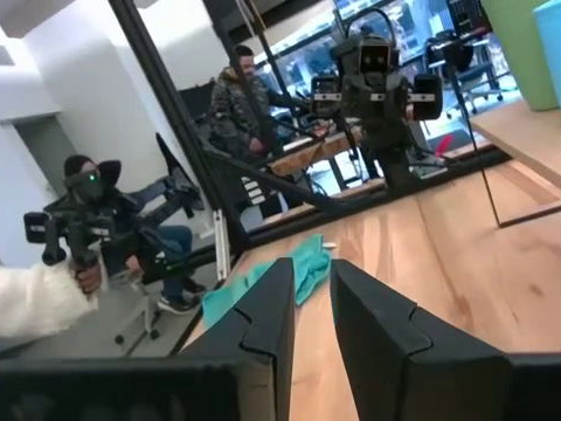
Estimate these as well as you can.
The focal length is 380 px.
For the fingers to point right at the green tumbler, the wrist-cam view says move up.
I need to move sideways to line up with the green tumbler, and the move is 7.9 inches to the right.
